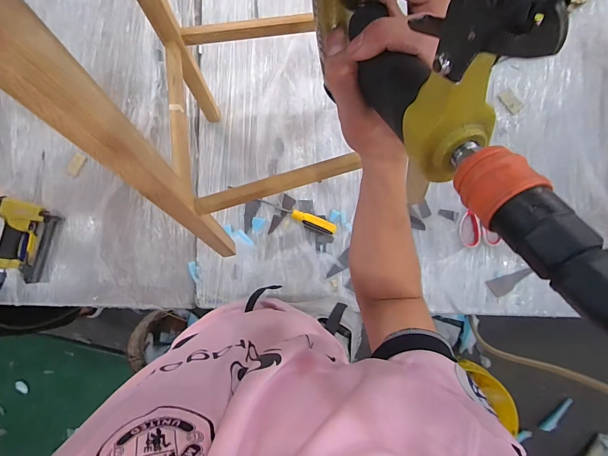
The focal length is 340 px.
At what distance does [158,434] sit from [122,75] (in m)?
0.916

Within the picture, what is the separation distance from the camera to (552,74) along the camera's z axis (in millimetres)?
804

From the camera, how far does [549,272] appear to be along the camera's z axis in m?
0.116

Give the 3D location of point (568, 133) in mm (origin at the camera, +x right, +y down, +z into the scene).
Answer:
(627, -224, 793)

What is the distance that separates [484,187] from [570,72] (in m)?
0.943

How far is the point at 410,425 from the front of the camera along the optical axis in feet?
0.830

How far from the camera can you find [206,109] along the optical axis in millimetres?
782

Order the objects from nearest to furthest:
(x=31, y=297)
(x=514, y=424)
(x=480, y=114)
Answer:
1. (x=480, y=114)
2. (x=31, y=297)
3. (x=514, y=424)

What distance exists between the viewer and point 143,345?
1.173 metres

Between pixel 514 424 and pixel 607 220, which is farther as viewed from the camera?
pixel 514 424

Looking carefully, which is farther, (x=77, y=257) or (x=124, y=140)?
(x=77, y=257)

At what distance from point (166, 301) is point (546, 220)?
876 millimetres

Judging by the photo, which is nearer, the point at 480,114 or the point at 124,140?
the point at 480,114

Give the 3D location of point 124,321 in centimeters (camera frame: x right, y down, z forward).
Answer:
(-80.2, 41.9, 152.9)

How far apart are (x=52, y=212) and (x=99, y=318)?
2.582 ft

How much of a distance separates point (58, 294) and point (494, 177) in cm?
103.9

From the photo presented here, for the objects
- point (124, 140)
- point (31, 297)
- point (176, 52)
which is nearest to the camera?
point (124, 140)

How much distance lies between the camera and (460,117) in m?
0.147

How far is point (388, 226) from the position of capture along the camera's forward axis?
33.8cm

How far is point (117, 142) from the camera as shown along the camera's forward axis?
33.3 centimetres

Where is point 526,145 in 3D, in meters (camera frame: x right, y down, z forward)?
(0.538, -0.200, 0.812)

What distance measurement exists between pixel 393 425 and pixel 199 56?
911 mm

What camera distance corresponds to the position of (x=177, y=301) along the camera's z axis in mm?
859
